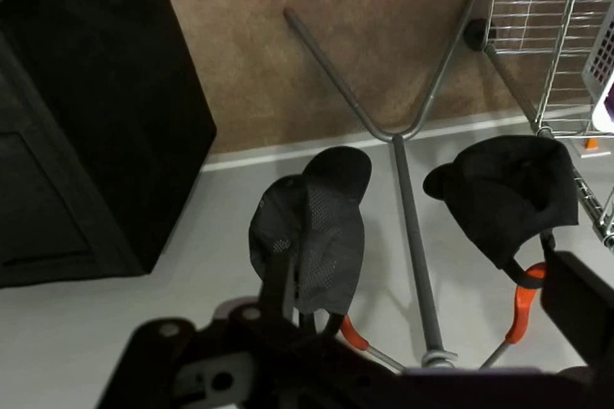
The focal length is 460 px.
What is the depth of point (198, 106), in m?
1.507
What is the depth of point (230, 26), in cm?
142.1
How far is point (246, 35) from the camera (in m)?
1.439
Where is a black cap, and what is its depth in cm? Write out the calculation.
Position in the image: (508, 190)
Opposite edges: (458, 224), (570, 156)
Size in the image = √((570 - 458)² + (224 - 156)²) = 131 px
True size ≈ 16.2 cm
Depth = focal length · true size / size in the image = 460 · 16.2 / 131 = 56.9 cm
